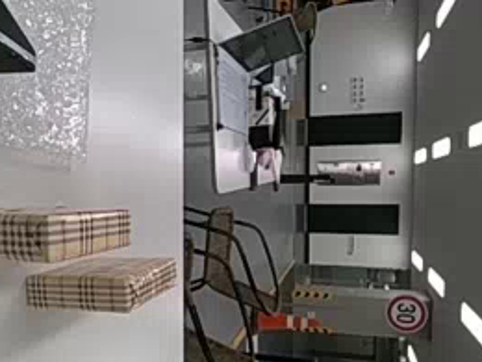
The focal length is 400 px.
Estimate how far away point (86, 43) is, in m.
0.443
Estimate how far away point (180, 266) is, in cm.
70.9
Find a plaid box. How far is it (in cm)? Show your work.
Position in the image: (28, 232)
Opposite edges: (26, 260), (27, 210)
Span in the image = sqrt((27 - 26)^2 + (260 - 210)^2) = 50 px
True span ≈ 3.1 cm
Distance from the camera = focal length * true span / span in the image = 400 * 3.1 / 50 = 24.8 cm
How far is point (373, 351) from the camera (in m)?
10.906
